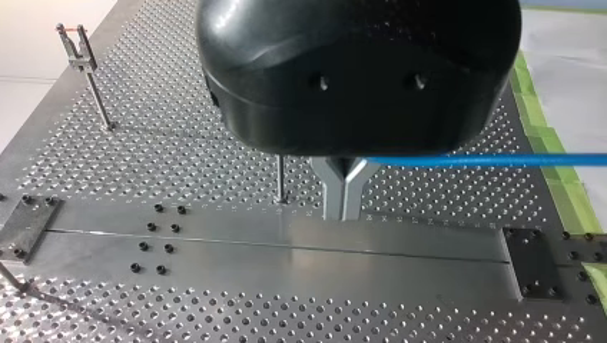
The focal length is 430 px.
1. Calculate the distance from the spot at pixel (241,313) to the spot at pixel (232,223).
A) 0.125m
B) 0.070m
C) 0.400m
D) 0.224m
A
2. Give me the range from the camera to the spot at pixel (149,160).
A) 0.301m
B) 0.635m
C) 0.068m
D) 0.143m
B
3. Which is further off, the spot at pixel (241,313) or the spot at pixel (232,223)?
A) the spot at pixel (232,223)
B) the spot at pixel (241,313)
A
4. Looking at this photo, what's the depth of the spot at pixel (524,235)?
A) 1.037m
B) 0.557m
C) 0.161m
D) 0.299m
B
